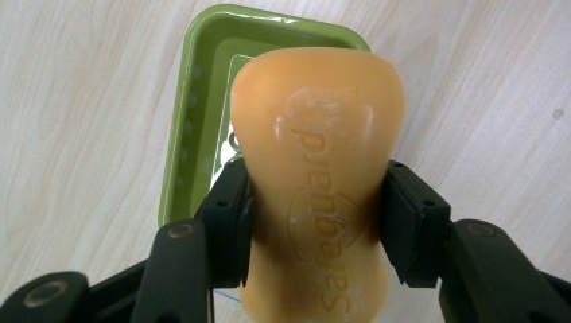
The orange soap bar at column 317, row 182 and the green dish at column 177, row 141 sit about 0.092 meters from each other.
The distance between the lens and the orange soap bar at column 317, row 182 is 0.078 meters.
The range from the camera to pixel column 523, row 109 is 0.173 meters.
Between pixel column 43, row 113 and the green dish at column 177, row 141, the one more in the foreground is the green dish at column 177, row 141.
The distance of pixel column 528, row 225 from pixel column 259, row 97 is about 0.199 meters.
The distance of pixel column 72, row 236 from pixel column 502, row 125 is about 0.280 meters.
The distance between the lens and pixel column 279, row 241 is 0.084 meters.
